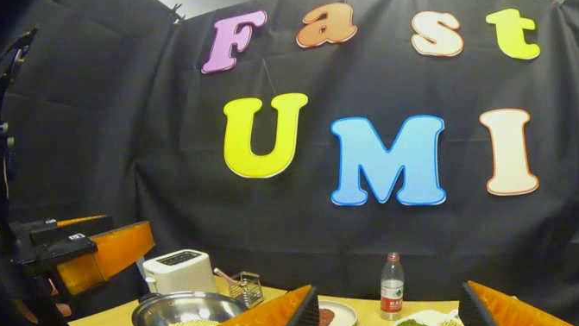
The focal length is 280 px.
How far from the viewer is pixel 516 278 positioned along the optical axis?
1.776 ft

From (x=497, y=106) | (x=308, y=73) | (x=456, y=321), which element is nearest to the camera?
(x=456, y=321)

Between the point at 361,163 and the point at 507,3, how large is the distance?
3.169 feet

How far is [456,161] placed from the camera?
2.281 feet

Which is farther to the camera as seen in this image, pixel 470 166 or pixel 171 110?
pixel 171 110

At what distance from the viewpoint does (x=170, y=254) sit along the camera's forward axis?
0.758 metres

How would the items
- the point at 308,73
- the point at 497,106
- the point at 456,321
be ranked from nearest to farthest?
the point at 456,321 → the point at 497,106 → the point at 308,73

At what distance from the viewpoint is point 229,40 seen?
1.082m

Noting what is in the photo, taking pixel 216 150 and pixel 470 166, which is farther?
pixel 216 150

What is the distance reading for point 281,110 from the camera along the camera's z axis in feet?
3.103

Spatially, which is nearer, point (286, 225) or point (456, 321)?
point (456, 321)

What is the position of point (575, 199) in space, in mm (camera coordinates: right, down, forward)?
(789, 114, 461)

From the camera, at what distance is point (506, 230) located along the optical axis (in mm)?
587

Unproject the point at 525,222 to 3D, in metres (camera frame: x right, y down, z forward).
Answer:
(0.658, 0.198, 0.556)

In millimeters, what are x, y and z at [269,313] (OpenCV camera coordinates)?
(-15, 77, 112)

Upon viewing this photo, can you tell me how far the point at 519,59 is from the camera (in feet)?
2.079

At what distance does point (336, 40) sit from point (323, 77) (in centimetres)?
18.9

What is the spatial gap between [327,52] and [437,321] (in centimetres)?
103.2

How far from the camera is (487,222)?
24.50 inches

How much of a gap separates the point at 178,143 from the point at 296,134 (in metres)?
0.490

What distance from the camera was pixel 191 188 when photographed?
1.016 metres

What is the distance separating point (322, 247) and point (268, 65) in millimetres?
767

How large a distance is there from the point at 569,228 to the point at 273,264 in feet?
3.159
